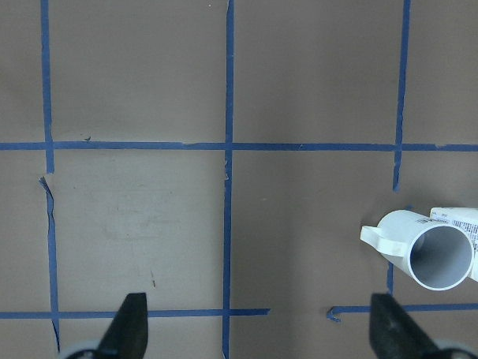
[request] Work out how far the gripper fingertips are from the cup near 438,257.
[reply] 42.8 cm
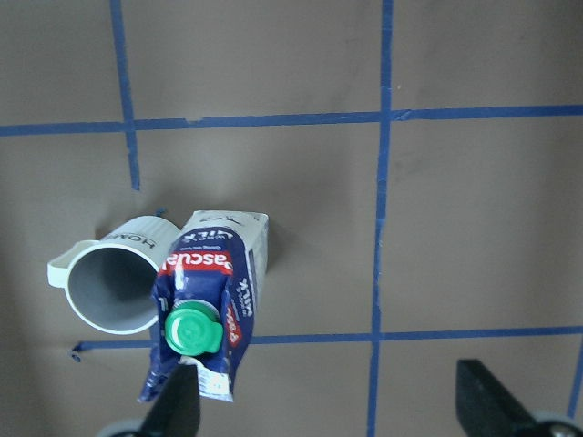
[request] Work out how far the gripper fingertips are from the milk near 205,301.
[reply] 11.8 cm
